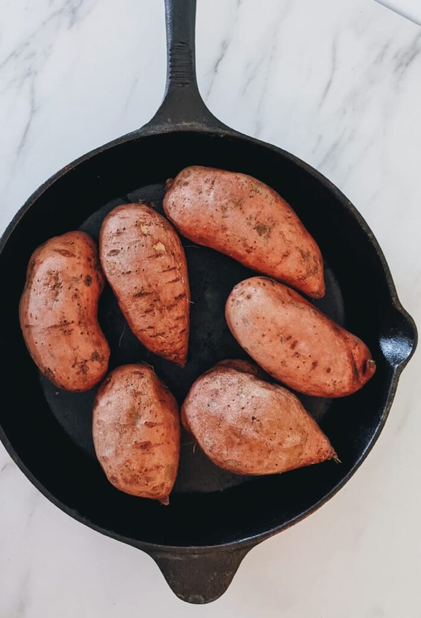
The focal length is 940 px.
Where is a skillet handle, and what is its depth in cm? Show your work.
Location: (200, 573)
Opposite edges: (163, 575), (238, 567)
Size in the image = √((238 - 163)² + (575 - 567)²) = 75 px
Physical size ≈ 5.5 cm
Distance from the camera = focal length × physical size / size in the image = 940 × 5.5 / 75 = 68.9 cm
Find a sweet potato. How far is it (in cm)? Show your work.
Location: (148, 278)
Opposite edges: (124, 204), (181, 366)
Size in the image = √((181 - 124)² + (366 - 204)²) = 172 px
Physical size ≈ 13.1 cm
Distance from the camera = focal length × physical size / size in the image = 940 × 13.1 / 172 = 71.6 cm
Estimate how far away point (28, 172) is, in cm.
77.5
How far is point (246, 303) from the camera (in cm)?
71.2
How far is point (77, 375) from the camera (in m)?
0.72
